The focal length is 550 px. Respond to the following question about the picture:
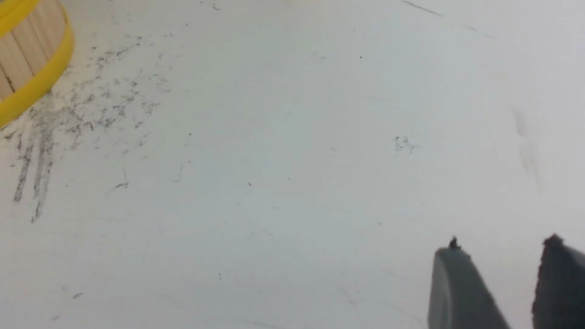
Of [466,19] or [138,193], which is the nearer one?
[138,193]

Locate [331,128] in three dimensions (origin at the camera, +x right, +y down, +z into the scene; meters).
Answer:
(0.023, -0.021, 0.326)

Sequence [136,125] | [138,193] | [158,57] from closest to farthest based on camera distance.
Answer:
[138,193]
[136,125]
[158,57]

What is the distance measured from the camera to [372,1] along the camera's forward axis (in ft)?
1.383

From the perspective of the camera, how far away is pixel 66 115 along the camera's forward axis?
0.368 metres

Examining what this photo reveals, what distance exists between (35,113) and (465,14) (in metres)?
0.304

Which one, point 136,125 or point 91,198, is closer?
point 91,198

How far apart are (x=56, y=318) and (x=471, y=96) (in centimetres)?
25.3

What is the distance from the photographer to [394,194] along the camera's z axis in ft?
0.929

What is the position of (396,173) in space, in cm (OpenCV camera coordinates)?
(5.5, 0.5, 29.3)

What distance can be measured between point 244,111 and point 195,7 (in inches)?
5.90

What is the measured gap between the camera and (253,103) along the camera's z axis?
351 millimetres

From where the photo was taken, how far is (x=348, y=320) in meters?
0.237

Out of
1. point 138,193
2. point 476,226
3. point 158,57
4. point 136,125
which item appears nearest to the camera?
point 476,226

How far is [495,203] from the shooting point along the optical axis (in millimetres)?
271

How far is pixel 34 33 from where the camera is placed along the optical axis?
369mm

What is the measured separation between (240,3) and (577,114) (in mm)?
263

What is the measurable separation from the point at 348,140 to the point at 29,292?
0.182m

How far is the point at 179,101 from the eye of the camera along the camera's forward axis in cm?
36.2

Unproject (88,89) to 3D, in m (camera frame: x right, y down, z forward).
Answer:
(-0.143, -0.053, 0.386)

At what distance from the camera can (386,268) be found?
253mm

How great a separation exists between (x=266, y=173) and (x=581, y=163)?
162 millimetres

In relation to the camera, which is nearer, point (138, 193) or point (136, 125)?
point (138, 193)
